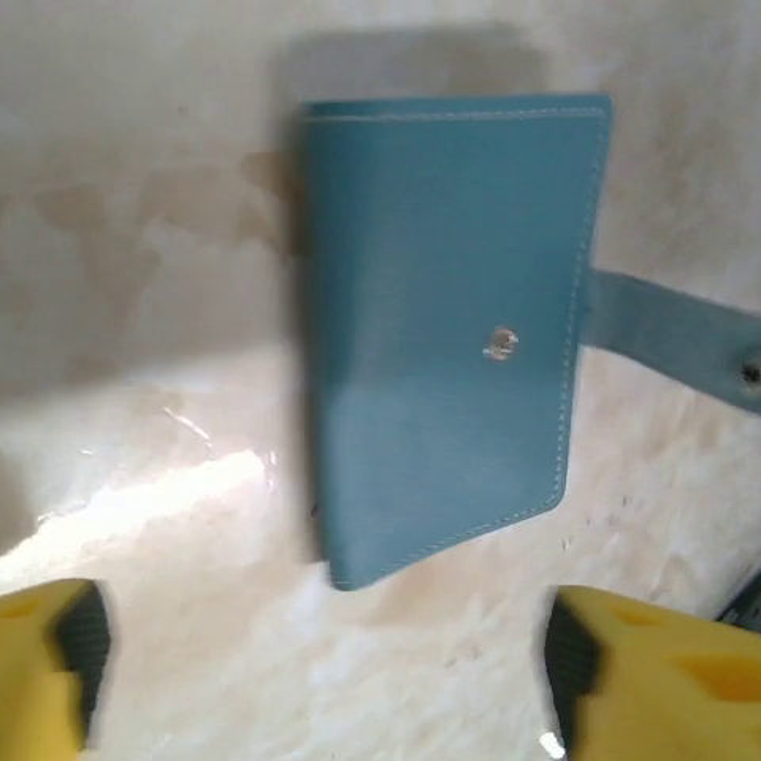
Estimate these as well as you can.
**The gripper tips — how far from the holder at (451, 317) in cm? Digits only.**
6.9

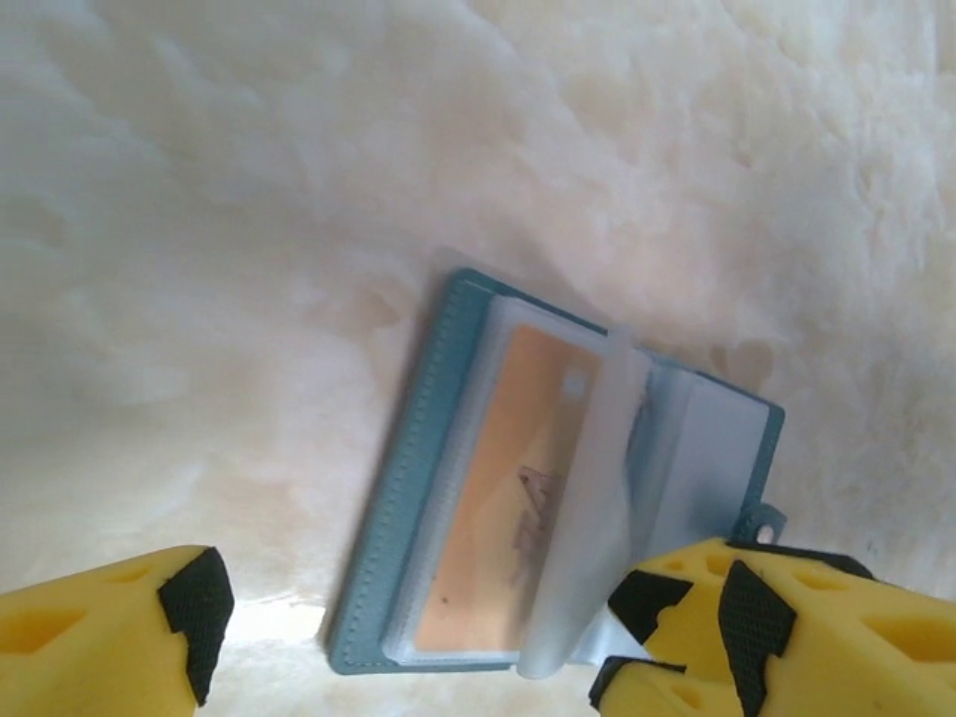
**The gripper tips — how far from the card holder at (390, 495) in cm? Digits only.**
5.4

